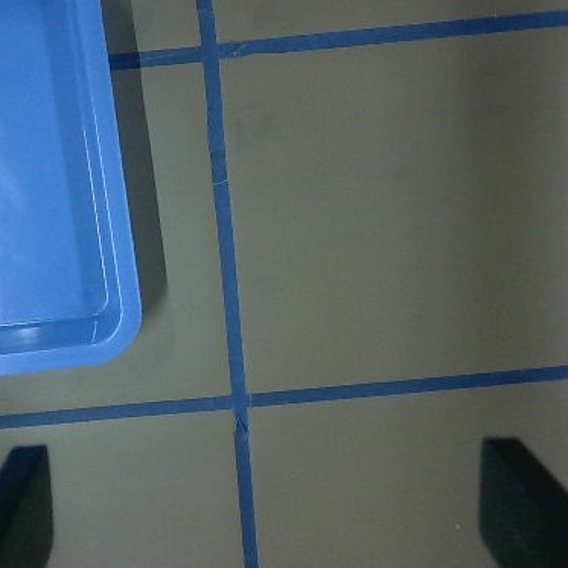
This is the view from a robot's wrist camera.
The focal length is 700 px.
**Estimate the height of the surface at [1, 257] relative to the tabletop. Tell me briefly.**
Its height is 0.0 cm.

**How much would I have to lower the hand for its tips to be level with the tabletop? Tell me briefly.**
The drop is 31.5 cm.

